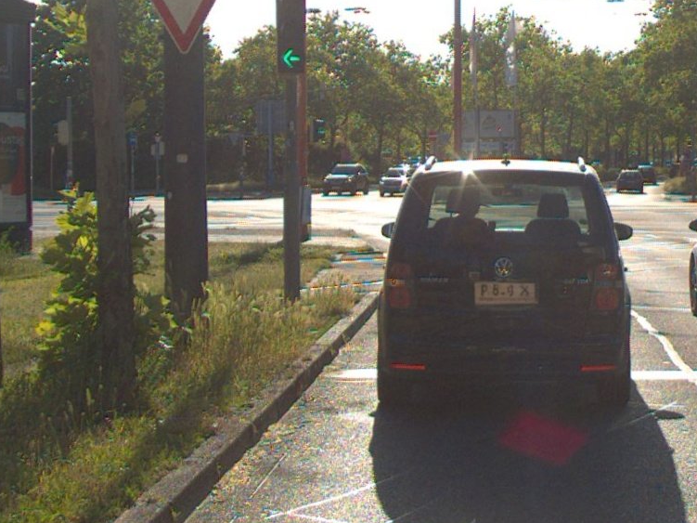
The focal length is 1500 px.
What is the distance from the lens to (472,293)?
9495 mm

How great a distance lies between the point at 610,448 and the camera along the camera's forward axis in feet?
27.8

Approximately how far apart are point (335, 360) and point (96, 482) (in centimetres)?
575

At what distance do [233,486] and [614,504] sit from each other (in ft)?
6.26

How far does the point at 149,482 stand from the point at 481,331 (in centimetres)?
289

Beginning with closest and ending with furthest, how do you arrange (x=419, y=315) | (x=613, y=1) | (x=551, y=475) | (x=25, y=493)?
(x=25, y=493), (x=551, y=475), (x=419, y=315), (x=613, y=1)

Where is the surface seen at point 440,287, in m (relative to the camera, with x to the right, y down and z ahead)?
(0.57, 0.16, 9.38)

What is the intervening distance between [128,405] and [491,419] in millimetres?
2244

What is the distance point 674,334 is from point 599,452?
641 centimetres

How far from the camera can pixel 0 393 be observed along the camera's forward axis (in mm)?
9381

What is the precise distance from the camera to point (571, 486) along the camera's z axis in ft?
24.8

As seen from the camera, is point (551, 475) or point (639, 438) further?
point (639, 438)

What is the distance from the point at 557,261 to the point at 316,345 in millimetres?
3616

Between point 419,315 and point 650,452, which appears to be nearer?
point 650,452

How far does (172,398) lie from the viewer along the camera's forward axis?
9.44 meters

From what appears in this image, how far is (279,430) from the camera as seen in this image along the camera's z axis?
9.19 metres

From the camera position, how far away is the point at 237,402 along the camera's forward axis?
928 centimetres

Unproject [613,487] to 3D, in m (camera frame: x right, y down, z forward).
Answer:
(1.32, 1.07, 7.43)

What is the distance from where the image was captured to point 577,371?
30.5ft

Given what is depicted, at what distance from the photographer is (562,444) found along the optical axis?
8.95 meters

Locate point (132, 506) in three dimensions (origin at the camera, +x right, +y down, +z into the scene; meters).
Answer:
(-0.91, 0.99, 6.62)

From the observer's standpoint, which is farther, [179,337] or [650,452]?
[179,337]

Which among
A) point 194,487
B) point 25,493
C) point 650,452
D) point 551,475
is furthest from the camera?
point 650,452
